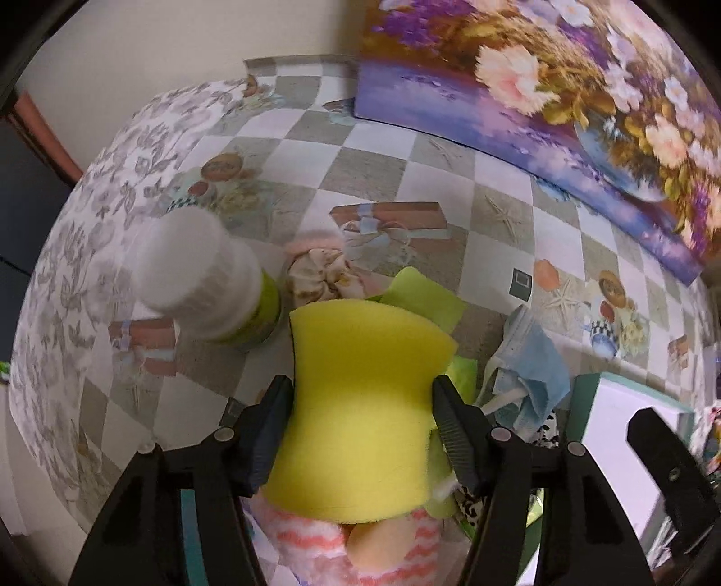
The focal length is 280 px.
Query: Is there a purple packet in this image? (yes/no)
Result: No.
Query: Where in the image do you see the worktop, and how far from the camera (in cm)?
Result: [406, 180], 22.4 cm
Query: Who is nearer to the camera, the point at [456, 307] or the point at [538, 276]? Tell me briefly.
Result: The closer one is the point at [456, 307].
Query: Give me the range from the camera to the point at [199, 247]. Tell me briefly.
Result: Estimated at 9.5 cm.
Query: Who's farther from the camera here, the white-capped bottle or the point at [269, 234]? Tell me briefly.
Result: Probably the point at [269, 234].
